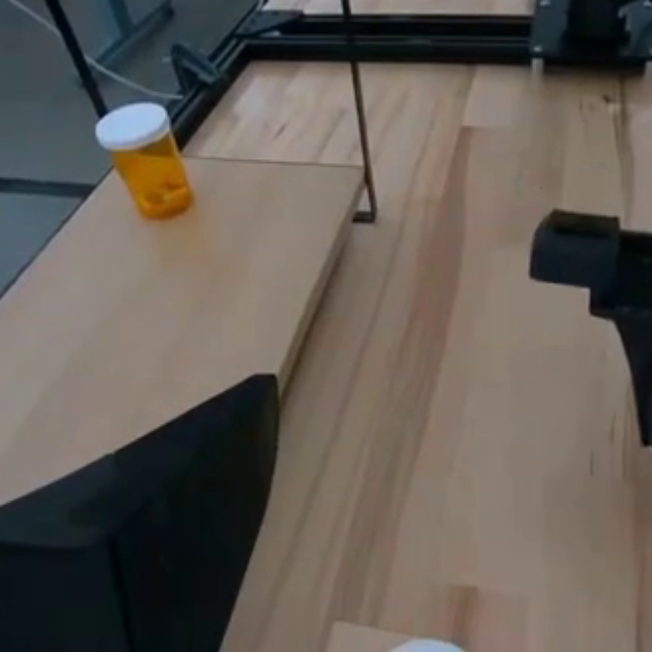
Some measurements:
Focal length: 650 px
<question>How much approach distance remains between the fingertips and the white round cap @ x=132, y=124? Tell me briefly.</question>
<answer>12.5 inches along the approach axis.</answer>
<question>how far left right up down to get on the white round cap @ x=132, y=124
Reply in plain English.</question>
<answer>7.5 inches left and 0.8 inches up in the gripper's own frame.</answer>
